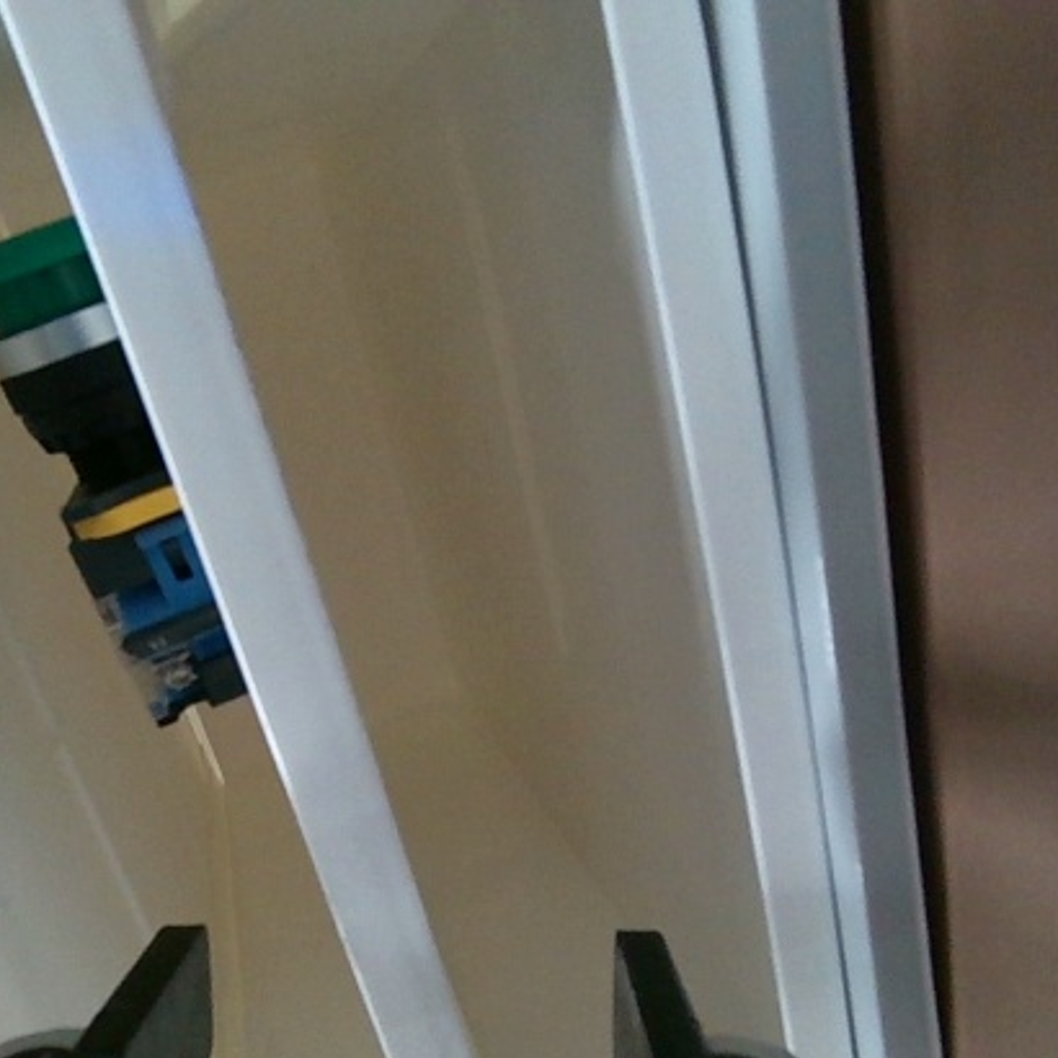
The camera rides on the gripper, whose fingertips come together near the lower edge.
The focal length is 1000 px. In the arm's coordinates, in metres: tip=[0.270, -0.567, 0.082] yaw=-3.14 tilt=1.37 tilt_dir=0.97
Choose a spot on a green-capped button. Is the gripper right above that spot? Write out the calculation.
Green-capped button: pixel (29, 282)
Spot straight below the gripper: (758, 872)
Offset right in the picture: about -0.101 m
Offset up in the picture: about 0.074 m
Picture right, in the arm's axes = (cos(yaw), sin(yaw)) = (cos(-3.14), sin(-3.14)) = (-1.000, -0.002)
Picture up, in the arm's axes = (-sin(yaw), cos(yaw)) = (0.002, -1.000)
Move = offset right * picture right + offset up * picture up = -0.101 * (-1.000, -0.002) + 0.074 * (0.002, -1.000) = (0.101, -0.074) m
Target = tip + move = (0.270, -0.567) + (0.101, -0.074) = (0.371, -0.641) m
Distance to move = sqrt(0.101^2 + (-0.074)^2) = 0.125 m
Lined up (within 0.02 m)? 0.125 >= 0.02, so no
